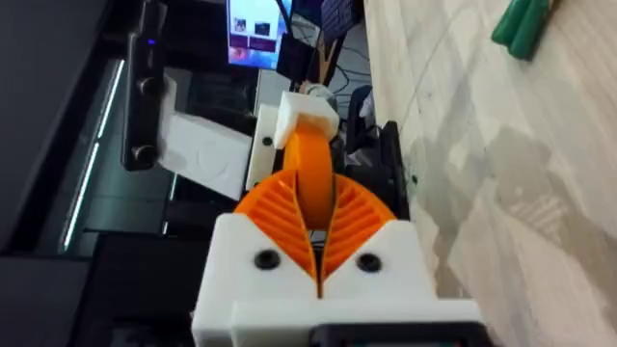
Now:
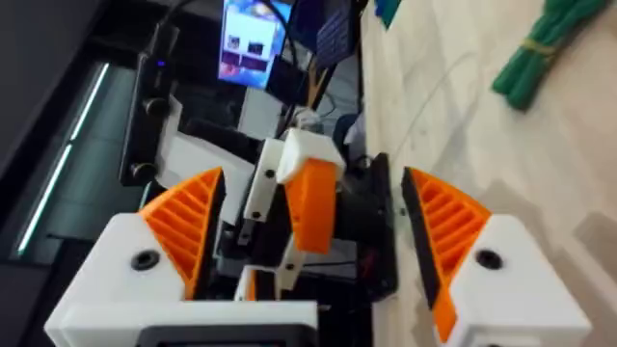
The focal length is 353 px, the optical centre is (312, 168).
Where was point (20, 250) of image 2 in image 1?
[66, 245]
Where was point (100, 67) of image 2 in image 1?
[116, 66]
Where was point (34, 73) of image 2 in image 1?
[53, 77]
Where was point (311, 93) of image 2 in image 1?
[322, 68]
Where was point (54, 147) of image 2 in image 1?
[83, 147]
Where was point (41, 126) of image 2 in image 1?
[67, 127]
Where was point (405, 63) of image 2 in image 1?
[407, 24]
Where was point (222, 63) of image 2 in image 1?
[231, 47]
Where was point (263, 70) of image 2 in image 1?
[272, 51]
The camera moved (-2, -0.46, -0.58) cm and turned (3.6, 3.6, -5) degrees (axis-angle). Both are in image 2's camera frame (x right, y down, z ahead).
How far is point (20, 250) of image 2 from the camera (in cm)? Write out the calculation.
Same point in image 1: (66, 245)
Lens distortion: small
With the camera's turn undone = (66, 245) rotated by (-3.6, -3.6, 5) degrees = (20, 249)
Parallax in y = 249 − 250 = -1 px, too small to triangulate
Estimated depth ≈ 263.2 cm
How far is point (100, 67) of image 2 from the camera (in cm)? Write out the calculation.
Same point in image 1: (116, 66)
Lens distortion: small
With the camera's turn undone = (116, 66) rotated by (-3.6, -3.6, 5) degrees = (99, 68)
Parallax in x = 99 − 100 = -1 px, too small to triangulate
Estimated depth ≈ 325.1 cm
